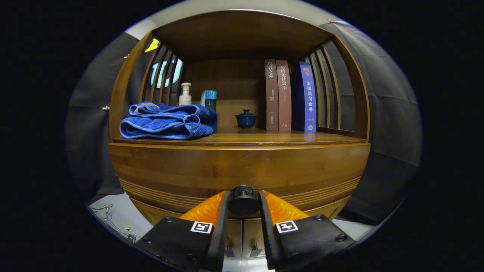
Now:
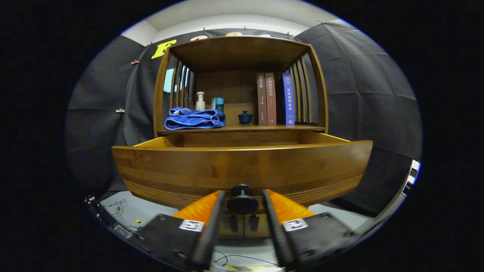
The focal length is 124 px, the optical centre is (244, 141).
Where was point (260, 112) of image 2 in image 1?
[269, 112]
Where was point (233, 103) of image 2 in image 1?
[230, 100]
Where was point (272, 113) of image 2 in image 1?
[286, 115]
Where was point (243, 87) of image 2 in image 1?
[245, 80]
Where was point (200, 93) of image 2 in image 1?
[185, 85]
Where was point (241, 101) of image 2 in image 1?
[241, 97]
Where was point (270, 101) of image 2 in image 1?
[283, 97]
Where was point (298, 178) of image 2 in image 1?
moved
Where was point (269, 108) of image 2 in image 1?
[282, 107]
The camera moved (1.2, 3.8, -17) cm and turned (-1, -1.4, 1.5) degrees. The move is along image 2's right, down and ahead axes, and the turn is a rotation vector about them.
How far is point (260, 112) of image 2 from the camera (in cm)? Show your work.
Match in image 1: (269, 112)
Lens distortion: too large to triangulate
Estimated depth ≈ 51.2 cm
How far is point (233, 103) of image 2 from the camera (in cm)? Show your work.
Match in image 1: (230, 100)
Lens distortion: too large to triangulate
Estimated depth ≈ 65.8 cm
